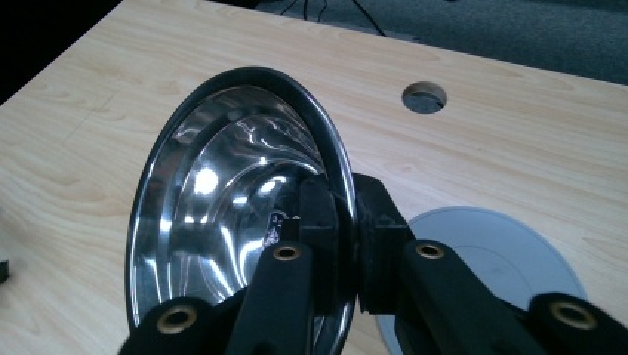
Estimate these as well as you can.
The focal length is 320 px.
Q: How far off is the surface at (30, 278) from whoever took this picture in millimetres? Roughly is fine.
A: 320 millimetres
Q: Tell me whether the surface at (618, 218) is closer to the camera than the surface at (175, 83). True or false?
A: True
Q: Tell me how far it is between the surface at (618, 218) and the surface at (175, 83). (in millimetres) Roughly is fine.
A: 500 millimetres
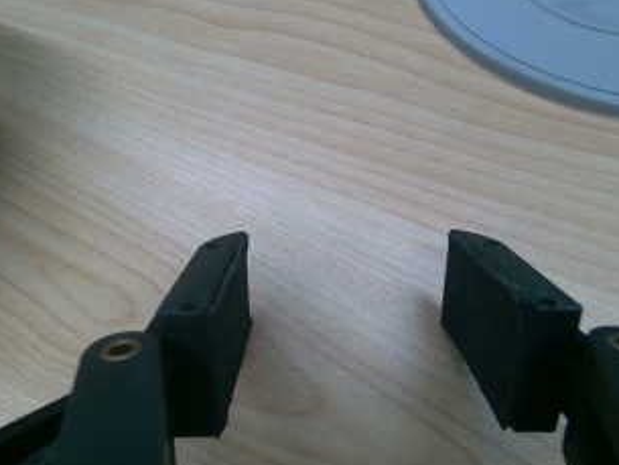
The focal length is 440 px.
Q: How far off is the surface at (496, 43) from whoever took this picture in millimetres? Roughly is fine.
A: 162 millimetres
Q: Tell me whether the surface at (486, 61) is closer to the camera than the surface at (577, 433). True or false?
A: False
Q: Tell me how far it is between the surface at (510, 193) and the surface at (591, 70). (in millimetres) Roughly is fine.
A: 65 millimetres
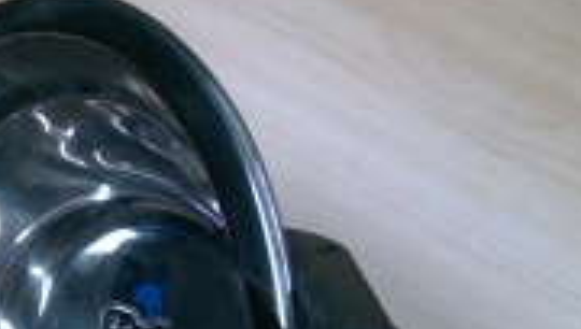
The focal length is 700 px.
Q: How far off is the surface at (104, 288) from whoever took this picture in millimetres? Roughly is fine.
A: 161 millimetres
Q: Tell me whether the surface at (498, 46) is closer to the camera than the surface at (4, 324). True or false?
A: False
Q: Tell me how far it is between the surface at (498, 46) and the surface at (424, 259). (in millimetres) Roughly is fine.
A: 95 millimetres
